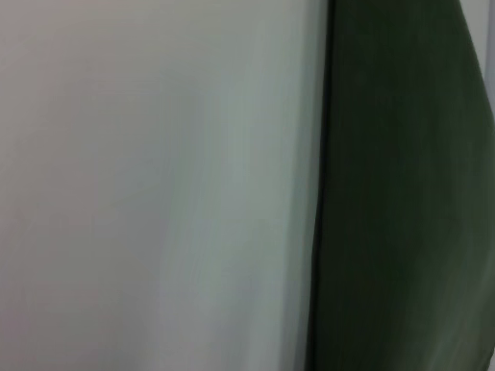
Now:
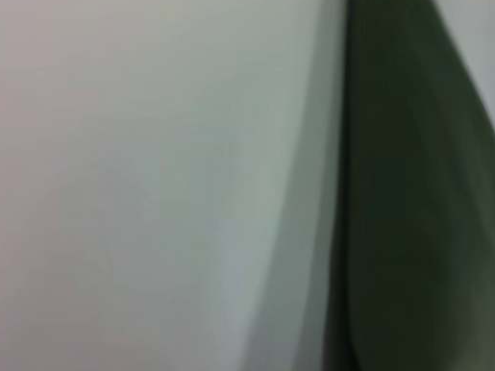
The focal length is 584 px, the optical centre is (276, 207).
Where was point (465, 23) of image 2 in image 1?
out of view
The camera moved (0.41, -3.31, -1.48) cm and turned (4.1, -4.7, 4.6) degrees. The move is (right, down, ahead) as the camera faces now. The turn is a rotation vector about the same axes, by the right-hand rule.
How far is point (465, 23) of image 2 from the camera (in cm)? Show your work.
Match in image 1: out of view, so can't triangulate
Estimated depth: about 55.2 cm
